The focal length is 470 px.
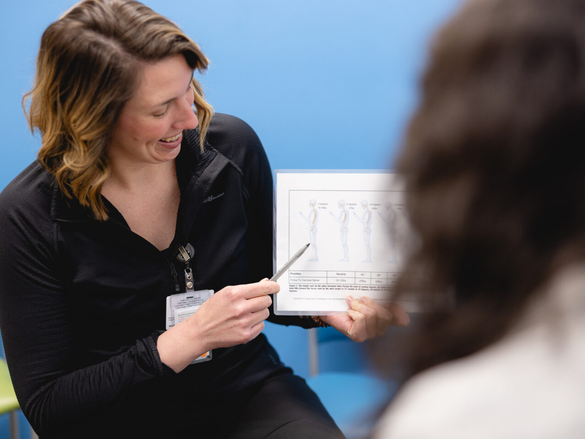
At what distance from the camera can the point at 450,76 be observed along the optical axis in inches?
15.7

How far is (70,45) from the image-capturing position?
772mm

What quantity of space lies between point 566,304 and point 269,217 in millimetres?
777

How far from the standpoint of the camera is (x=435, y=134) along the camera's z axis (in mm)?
401

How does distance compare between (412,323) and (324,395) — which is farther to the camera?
(324,395)

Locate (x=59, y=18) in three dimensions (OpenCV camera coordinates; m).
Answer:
(-0.40, -0.34, 0.81)

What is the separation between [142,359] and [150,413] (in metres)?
0.16

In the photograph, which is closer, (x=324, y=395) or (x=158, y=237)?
(x=158, y=237)

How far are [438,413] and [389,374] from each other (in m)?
0.12

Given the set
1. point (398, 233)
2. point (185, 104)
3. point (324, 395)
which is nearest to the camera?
point (398, 233)

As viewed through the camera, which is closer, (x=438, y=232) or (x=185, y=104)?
(x=438, y=232)

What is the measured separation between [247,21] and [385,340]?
46.0 inches

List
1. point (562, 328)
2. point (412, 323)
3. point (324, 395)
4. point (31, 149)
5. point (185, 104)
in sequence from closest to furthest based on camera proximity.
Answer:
point (562, 328) → point (412, 323) → point (185, 104) → point (324, 395) → point (31, 149)

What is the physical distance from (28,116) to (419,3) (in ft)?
3.64

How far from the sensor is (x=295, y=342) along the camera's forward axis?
167 cm

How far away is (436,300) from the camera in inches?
17.3

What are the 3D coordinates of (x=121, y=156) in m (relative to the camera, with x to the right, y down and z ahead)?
(-0.34, -0.12, 0.93)

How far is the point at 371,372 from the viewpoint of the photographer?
548 mm

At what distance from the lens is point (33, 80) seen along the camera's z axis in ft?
2.82

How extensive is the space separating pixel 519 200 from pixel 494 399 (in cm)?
16

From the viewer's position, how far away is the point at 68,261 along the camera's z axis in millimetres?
874

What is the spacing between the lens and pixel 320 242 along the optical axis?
3.27 ft

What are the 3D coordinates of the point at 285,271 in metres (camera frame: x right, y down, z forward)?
(-0.01, 0.11, 0.99)
